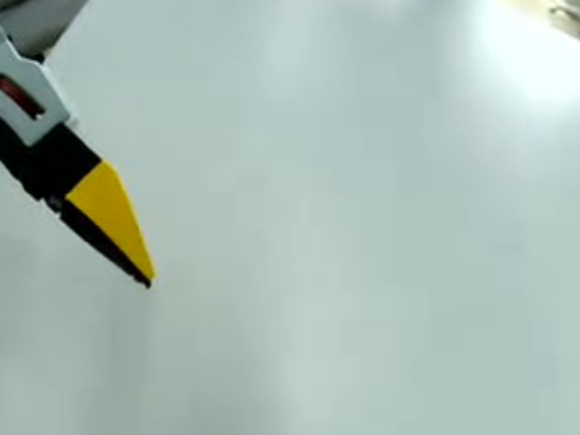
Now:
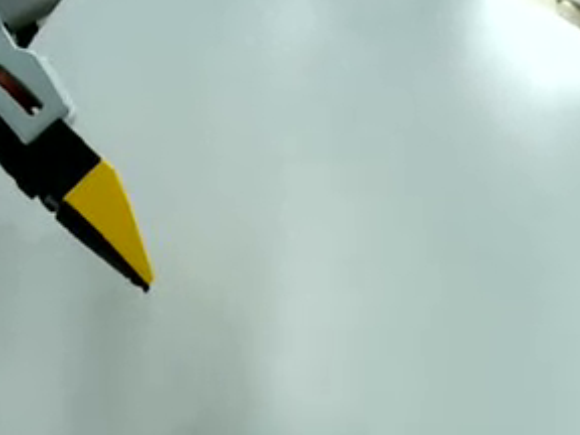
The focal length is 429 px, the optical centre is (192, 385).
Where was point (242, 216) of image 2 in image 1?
[243, 234]
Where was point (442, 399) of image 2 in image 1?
[444, 406]
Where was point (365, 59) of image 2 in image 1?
[360, 78]
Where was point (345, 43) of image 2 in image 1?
[340, 63]
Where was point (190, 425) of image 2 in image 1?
out of view
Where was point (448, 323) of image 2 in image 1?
[448, 331]
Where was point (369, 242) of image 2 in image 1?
[367, 255]
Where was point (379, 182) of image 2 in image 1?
[376, 196]
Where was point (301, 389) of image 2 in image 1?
[303, 400]
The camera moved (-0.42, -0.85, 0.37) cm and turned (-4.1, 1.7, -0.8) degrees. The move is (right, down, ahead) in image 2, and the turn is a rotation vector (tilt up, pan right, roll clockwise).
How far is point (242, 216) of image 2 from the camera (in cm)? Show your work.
In image 1: (243, 234)
Lens distortion: too large to triangulate
Depth ~ 21.8 cm
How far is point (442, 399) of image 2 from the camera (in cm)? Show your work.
In image 1: (444, 406)
Lens distortion: too large to triangulate
Depth ~ 19.3 cm
